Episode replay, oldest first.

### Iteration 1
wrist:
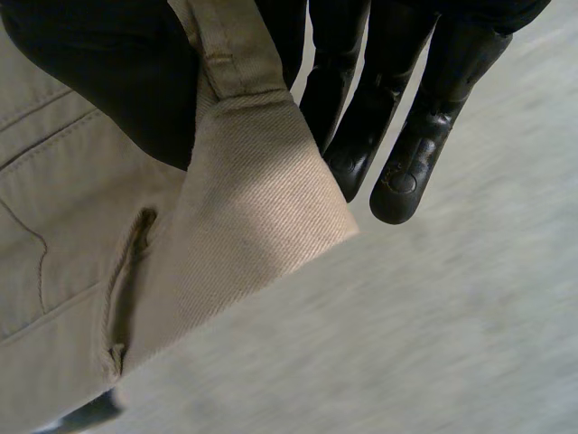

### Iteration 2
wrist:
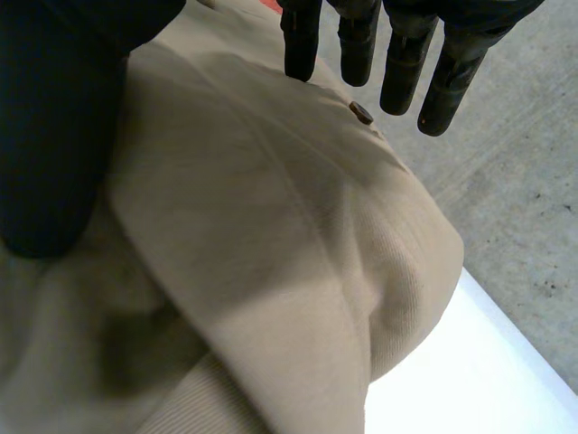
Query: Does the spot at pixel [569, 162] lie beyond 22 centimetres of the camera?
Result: Yes

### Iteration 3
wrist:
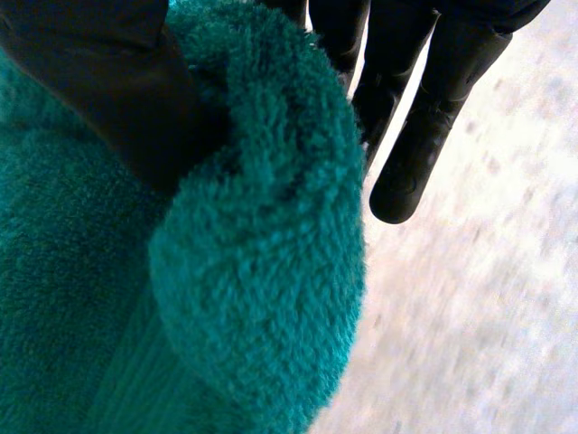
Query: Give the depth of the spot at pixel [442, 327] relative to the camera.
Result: 49.9 centimetres
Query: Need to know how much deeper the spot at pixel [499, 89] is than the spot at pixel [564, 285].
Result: 15.3 centimetres
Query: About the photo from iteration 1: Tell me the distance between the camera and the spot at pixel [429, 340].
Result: 53.6 centimetres
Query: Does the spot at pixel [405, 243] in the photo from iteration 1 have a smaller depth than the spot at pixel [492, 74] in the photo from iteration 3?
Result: Yes
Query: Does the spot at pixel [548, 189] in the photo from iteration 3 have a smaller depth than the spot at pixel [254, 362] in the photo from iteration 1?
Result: No
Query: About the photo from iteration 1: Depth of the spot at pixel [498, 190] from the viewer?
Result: 57.1 centimetres
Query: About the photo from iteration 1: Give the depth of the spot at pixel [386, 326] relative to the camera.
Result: 53.5 centimetres
